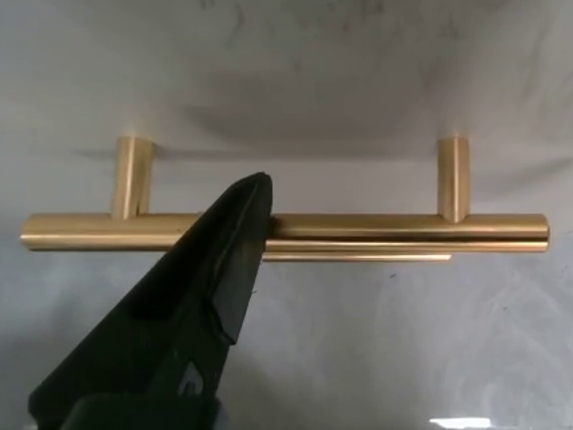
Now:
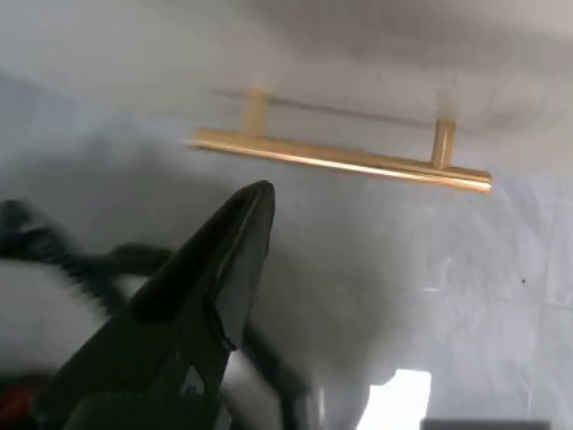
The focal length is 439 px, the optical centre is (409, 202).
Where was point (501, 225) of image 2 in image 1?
[547, 333]
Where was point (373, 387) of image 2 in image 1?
out of view
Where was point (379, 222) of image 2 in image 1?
[401, 352]
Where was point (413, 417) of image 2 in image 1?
out of view
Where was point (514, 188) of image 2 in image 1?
[555, 286]
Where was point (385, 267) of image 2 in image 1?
[415, 408]
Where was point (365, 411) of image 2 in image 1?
out of view
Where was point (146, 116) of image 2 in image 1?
[118, 269]
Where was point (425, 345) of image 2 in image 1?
out of view
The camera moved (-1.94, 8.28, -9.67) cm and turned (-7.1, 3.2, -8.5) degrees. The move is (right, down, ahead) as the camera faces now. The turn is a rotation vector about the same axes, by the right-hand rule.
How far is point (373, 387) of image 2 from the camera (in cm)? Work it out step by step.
Same point in image 1: out of view, so can't triangulate
Depth by eye ≈ 64.3 cm
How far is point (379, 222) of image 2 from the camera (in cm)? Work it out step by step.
Same point in image 1: (401, 352)
Lens distortion: small
Without the rotation = (401, 352) rotated by (7.1, -3.2, 8.5) degrees = (360, 290)
Parallax in y = 290 - 222 = 68 px
Pixels from centre = 290 - 202 = 88 px
Depth = (focal length × move down - pixels from centre × move ahead) / parallax = (439 × 8.28 - 88 × (-9.67)) / 68 = (3634.92 - (-850.96)) / 68 = 4485.88 / 68 = 66.0 cm
